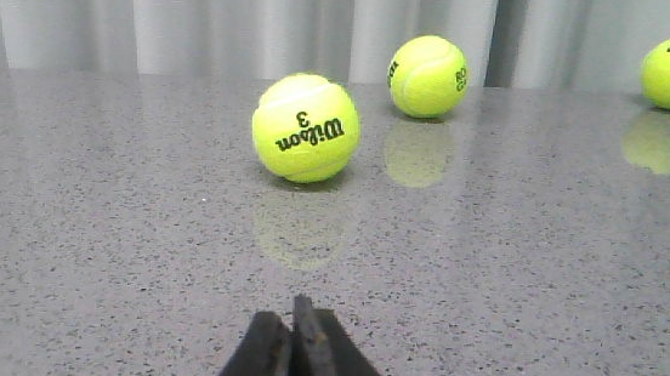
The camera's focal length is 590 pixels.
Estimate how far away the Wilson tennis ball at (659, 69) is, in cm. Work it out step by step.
Real size ~ 5.5 cm
Edge pixels: (659, 45), (659, 106)
Apparent size = 106 - 45 = 61 px
Depth = focal length * real size / apparent size = 590 * 5.5 / 61 = 53.2 cm
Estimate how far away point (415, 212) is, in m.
0.35
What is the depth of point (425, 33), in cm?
63.7
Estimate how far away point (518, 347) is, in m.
0.24
